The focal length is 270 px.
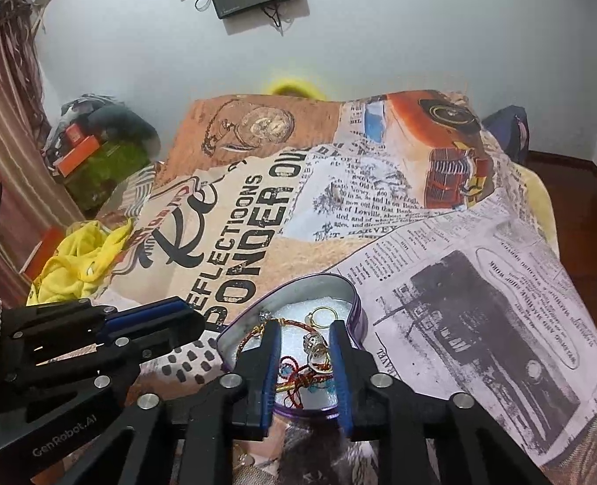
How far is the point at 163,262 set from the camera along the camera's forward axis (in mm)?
284

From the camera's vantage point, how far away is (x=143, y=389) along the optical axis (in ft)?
0.540

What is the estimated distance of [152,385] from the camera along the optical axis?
0.562ft

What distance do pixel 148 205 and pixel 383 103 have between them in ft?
2.010

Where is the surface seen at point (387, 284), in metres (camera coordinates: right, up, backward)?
(0.069, -0.032, -0.202)

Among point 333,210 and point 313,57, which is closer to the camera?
point 333,210

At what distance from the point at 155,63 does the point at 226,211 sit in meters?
1.476

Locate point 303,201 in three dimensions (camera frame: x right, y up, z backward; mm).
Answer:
(5, 46, -300)

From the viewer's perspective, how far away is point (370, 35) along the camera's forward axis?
95.8 centimetres

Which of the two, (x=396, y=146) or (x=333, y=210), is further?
(x=396, y=146)

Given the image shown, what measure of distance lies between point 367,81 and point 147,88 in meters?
1.243

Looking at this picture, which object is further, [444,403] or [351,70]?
[351,70]

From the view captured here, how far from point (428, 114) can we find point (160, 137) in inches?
62.43

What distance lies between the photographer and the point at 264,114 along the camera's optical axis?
570mm

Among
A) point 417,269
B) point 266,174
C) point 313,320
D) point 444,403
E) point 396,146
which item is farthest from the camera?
point 396,146

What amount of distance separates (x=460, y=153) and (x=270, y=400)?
1.584ft

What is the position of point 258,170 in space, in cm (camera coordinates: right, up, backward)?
(-5.4, 9.6, -35.3)

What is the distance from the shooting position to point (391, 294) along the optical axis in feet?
0.638

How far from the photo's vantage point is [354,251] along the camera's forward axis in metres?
0.238

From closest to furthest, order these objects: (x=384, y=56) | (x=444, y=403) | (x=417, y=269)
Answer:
1. (x=444, y=403)
2. (x=417, y=269)
3. (x=384, y=56)

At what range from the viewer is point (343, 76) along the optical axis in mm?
1138

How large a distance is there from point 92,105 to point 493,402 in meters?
1.976

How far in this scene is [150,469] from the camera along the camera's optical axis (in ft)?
0.130
